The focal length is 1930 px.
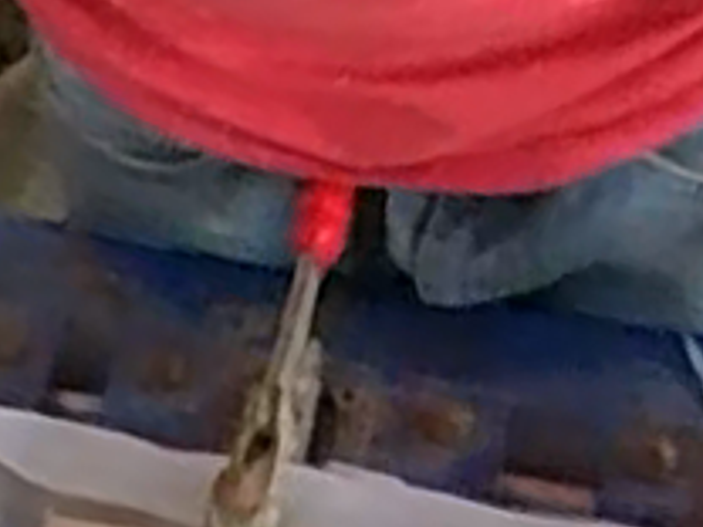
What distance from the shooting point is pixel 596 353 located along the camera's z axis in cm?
69.4

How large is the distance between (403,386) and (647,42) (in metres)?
0.159

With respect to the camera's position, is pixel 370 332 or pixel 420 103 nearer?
pixel 420 103

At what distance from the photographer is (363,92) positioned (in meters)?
0.645

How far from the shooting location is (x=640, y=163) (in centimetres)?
66.1

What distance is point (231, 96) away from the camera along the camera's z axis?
66.6 centimetres

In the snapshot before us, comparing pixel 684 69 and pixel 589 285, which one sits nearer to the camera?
pixel 684 69

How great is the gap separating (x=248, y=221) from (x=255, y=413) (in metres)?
0.149

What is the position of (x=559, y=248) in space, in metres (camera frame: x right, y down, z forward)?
(0.076, -0.006, 0.705)

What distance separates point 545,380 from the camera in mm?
691

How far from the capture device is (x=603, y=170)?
0.664 m

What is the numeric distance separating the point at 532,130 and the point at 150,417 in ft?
0.572

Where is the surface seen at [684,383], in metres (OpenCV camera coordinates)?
(0.119, 0.043, 0.687)

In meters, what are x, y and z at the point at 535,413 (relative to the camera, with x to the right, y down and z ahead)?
(0.066, 0.054, 0.686)

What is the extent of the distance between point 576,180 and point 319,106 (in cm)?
9.2

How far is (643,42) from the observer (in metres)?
0.611

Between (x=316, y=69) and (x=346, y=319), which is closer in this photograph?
(x=316, y=69)

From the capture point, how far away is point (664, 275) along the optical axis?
699 mm

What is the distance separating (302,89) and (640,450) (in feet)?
0.570

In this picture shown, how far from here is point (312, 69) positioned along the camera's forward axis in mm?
636

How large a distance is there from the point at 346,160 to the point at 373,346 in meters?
0.069
